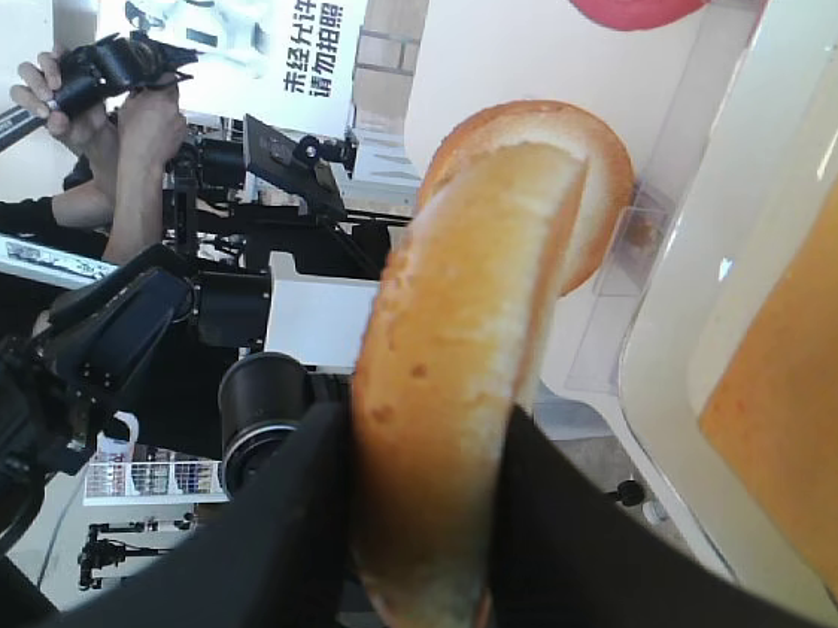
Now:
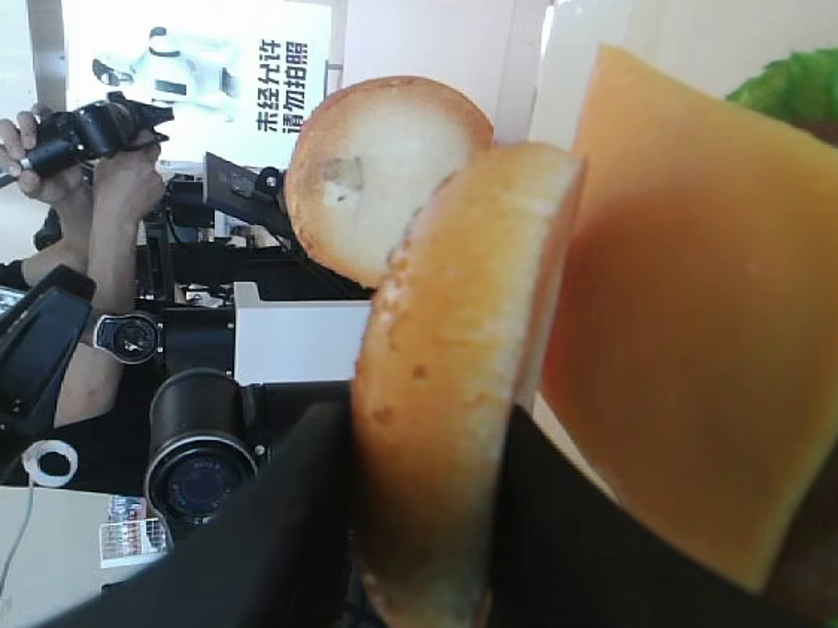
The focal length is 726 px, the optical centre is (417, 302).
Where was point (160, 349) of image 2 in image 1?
[195, 311]
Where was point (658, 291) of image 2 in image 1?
out of view
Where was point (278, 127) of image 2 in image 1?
[305, 89]
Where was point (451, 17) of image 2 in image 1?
[570, 29]
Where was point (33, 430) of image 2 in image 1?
[119, 404]
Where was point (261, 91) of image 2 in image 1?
[292, 51]
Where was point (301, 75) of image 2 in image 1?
[334, 38]
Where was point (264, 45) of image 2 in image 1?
[300, 4]
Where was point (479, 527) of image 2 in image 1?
on the gripper
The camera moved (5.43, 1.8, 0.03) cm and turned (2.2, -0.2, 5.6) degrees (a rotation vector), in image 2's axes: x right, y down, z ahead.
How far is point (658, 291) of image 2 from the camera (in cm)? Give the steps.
In image 1: out of view, so can't triangulate
Depth ~ 14.3 cm
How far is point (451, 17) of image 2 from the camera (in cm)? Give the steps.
In image 1: (570, 29)
Lens distortion: small
With the camera's turn undone = (570, 29) rotated by (-2.2, 0.2, -5.6) degrees = (545, 47)
Parallax in x = 545 - 451 = 94 px
Pixels from centre = 545 - 417 = 128 px
Depth = (focal length * move right - pixels from centre * move ahead) / parallax = (726 * 5.43 - 128 * 0.03) / 94 = (3942.18 - 3.84) / 94 = 3938.34 / 94 = 41.9 cm
